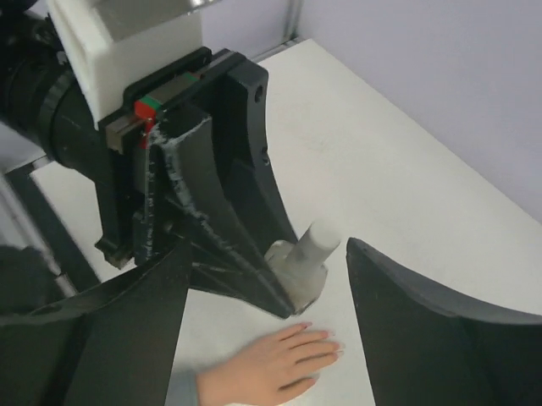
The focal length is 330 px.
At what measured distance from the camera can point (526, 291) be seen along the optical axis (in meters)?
0.583

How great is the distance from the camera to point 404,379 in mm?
87

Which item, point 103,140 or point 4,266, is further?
point 4,266

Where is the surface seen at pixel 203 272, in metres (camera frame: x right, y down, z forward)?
(-0.034, 0.033, 0.164)

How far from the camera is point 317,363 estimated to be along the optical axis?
1.532ft

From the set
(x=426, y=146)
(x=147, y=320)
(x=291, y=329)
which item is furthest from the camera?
(x=426, y=146)

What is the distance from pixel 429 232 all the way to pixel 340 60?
18.62 inches

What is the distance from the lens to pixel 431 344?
0.072m

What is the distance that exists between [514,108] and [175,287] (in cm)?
68.6

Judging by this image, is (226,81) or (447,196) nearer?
(226,81)

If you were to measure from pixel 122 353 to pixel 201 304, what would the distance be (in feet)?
1.464

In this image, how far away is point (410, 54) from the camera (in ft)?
2.200

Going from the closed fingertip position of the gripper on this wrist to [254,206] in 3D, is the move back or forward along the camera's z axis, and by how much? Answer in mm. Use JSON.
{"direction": "forward", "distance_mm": 24}

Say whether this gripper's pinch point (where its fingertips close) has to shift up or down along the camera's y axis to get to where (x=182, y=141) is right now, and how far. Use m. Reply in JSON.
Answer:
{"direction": "up", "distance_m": 0.039}

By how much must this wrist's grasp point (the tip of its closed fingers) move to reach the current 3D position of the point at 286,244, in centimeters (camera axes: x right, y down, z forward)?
(0.9, 0.2, 3.0)

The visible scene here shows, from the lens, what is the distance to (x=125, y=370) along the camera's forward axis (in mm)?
80

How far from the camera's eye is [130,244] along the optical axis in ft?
0.529

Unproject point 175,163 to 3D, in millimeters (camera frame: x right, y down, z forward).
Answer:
(-31, -14, 108)

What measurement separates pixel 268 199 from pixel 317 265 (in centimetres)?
4.1

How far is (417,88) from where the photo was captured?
699 mm

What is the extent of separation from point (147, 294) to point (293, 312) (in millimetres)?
101

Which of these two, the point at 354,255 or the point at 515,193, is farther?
the point at 515,193

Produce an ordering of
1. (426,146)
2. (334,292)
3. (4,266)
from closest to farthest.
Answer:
(4,266) < (334,292) < (426,146)

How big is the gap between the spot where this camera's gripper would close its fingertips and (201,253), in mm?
32

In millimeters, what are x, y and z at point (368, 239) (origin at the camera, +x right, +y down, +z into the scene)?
(174, 58, 592)

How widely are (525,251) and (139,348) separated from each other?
745mm

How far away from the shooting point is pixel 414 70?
2.242ft
